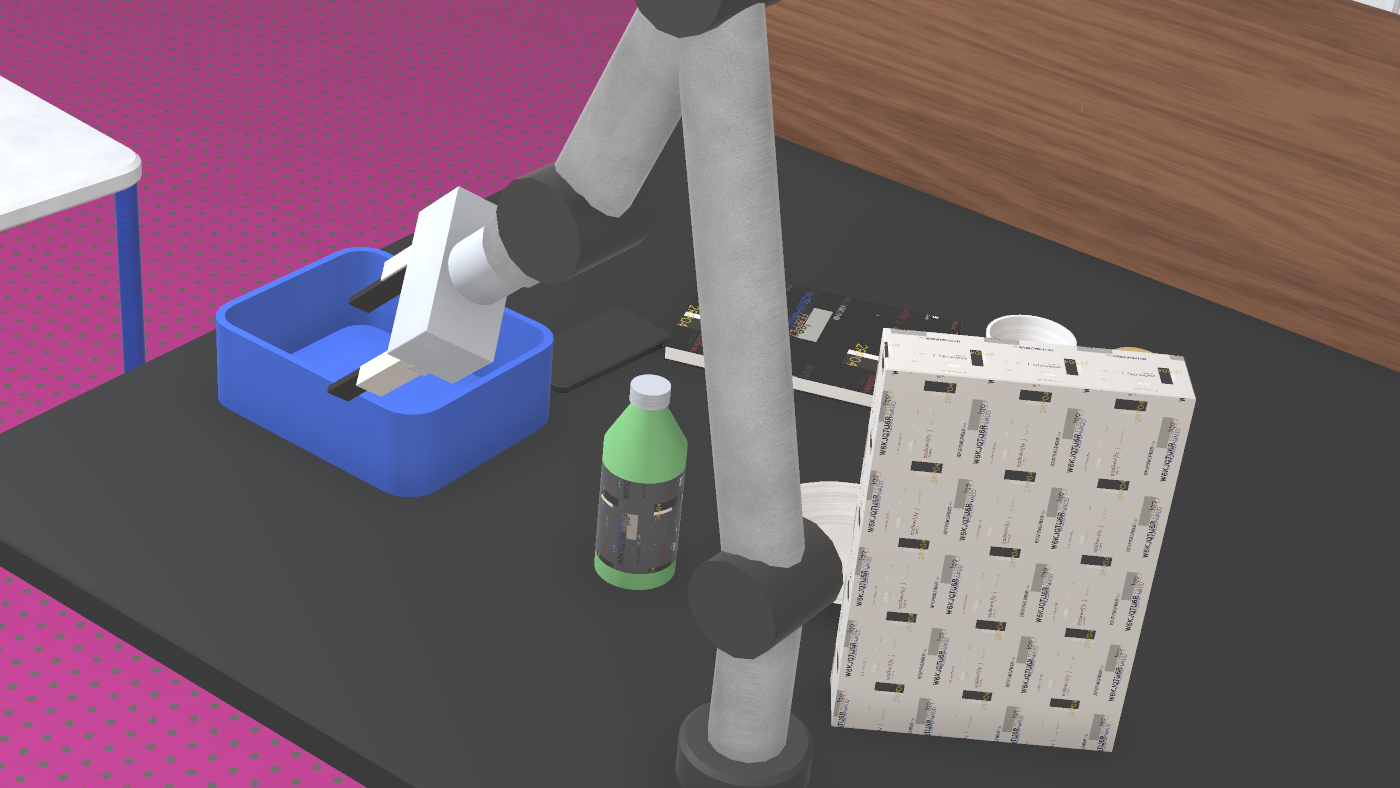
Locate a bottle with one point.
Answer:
(641, 490)

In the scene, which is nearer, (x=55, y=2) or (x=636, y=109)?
(x=636, y=109)

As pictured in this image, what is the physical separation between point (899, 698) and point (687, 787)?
17.1cm

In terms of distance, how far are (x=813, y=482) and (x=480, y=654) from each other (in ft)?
1.11

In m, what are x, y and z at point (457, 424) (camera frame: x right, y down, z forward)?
(-0.194, 0.024, 1.790)

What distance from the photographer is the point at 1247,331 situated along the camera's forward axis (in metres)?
2.15

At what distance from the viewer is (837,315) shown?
2077mm

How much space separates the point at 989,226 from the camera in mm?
2297

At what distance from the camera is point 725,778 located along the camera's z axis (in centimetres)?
148.7

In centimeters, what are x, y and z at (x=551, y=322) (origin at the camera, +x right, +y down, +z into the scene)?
(-13.6, -6.5, 205.0)

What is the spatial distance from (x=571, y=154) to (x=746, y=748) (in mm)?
416

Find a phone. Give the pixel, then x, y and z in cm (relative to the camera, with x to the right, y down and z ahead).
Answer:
[601, 348], at (-8.8, -4.1, 200.1)

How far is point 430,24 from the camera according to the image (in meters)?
4.29

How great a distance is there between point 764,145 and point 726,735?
41.4cm

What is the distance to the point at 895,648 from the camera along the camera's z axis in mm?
1555

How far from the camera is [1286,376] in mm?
2084

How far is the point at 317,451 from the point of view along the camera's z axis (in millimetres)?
1827

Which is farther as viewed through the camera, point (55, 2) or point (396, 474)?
point (55, 2)

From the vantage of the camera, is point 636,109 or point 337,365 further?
point 337,365
